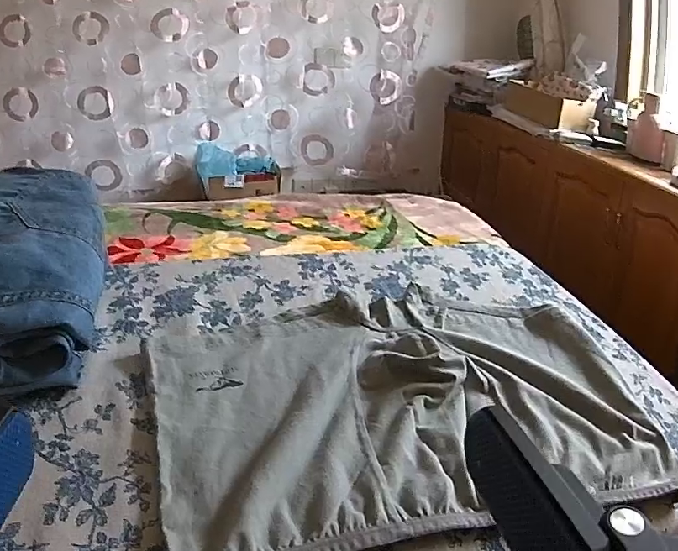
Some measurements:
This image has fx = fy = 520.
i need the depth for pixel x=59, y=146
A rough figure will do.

about 182 centimeters

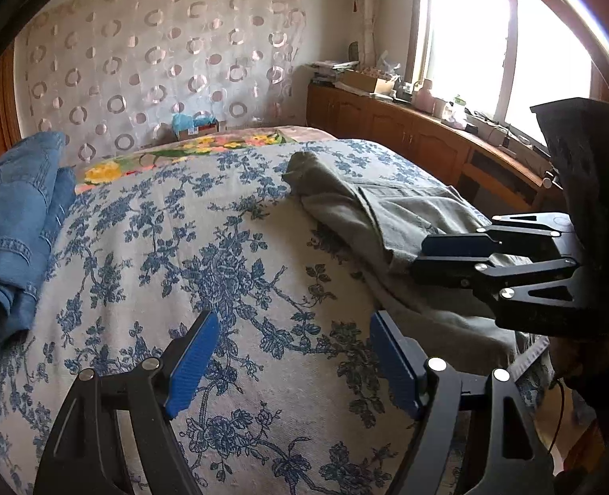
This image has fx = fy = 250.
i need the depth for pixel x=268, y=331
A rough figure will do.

about 14 centimeters

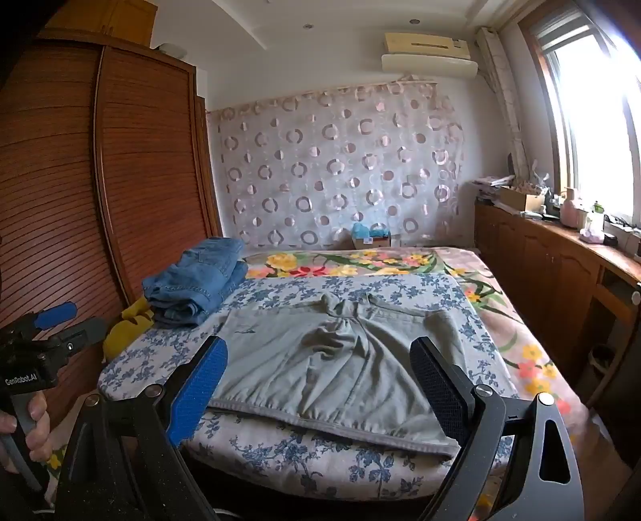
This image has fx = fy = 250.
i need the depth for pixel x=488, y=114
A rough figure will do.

about 146 centimeters

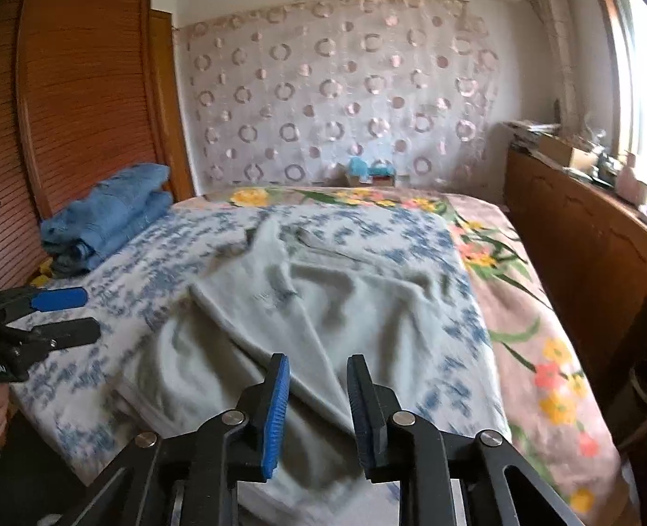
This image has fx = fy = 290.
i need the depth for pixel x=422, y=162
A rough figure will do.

about 192 centimeters

